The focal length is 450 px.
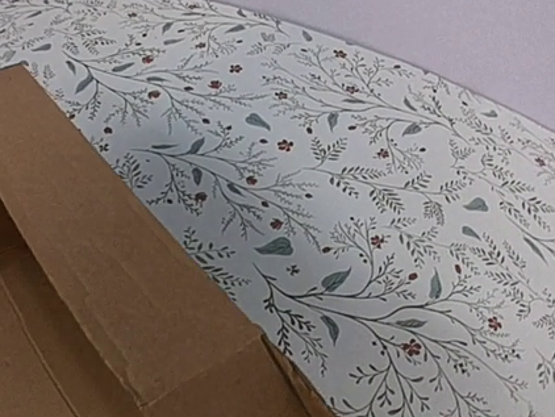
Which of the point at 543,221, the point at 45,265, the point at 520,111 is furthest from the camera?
the point at 520,111

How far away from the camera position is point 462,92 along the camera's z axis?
56.5cm

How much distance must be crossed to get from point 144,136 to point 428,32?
0.384 meters

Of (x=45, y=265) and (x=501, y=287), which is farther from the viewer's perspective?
(x=501, y=287)

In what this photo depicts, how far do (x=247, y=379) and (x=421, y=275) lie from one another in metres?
0.283

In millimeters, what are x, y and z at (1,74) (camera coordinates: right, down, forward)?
(-182, -94, 253)

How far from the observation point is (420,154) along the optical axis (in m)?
0.489

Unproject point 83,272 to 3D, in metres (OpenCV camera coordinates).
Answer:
(-0.077, 0.025, 0.167)

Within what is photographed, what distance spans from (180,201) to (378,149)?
0.221 meters

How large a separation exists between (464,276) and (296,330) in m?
0.174

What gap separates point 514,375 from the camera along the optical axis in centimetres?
35.0

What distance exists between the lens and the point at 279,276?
15.31 inches

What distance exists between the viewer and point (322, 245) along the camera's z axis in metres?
0.410

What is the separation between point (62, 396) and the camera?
0.302 m

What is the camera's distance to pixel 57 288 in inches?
6.24

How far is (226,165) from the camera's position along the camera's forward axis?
1.496ft

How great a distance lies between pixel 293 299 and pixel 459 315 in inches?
6.10

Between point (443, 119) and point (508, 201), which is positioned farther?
point (443, 119)

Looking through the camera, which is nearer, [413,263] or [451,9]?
[413,263]

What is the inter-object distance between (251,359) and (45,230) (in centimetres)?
10.4

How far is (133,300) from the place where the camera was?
0.164 metres

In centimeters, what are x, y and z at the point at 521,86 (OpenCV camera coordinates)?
(32.9, -16.6, 52.9)

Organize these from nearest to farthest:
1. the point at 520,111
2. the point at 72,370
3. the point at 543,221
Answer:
the point at 72,370 → the point at 543,221 → the point at 520,111
